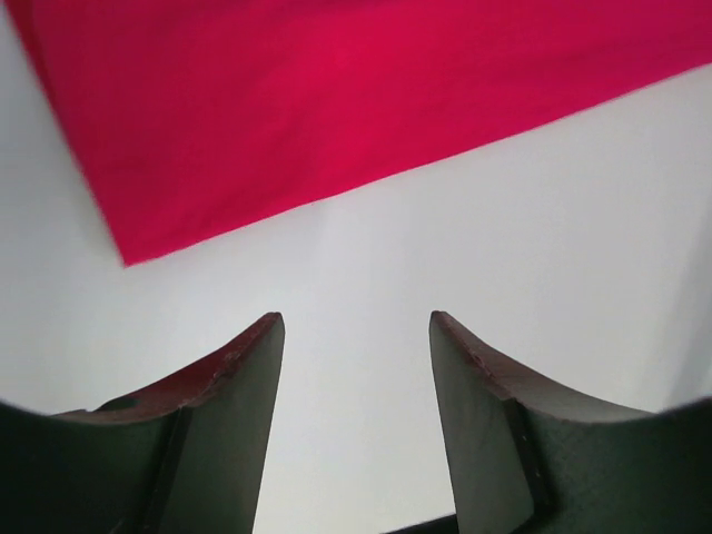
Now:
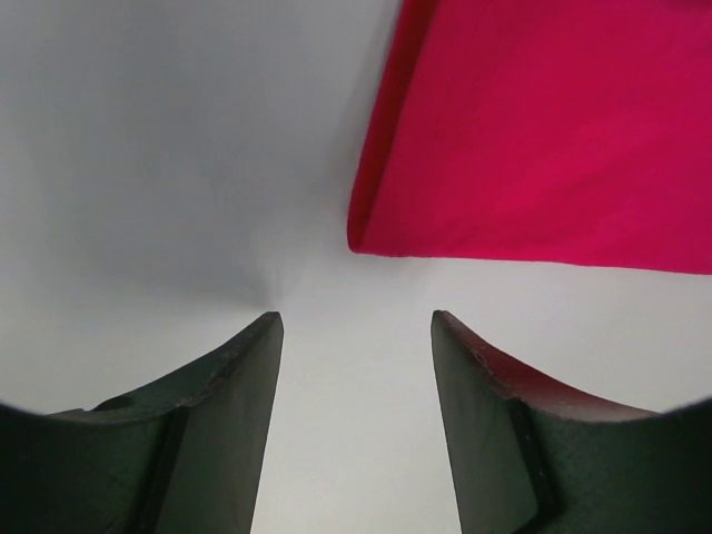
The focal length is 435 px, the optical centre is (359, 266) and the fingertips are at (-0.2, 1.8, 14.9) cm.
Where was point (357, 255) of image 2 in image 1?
[125, 270]
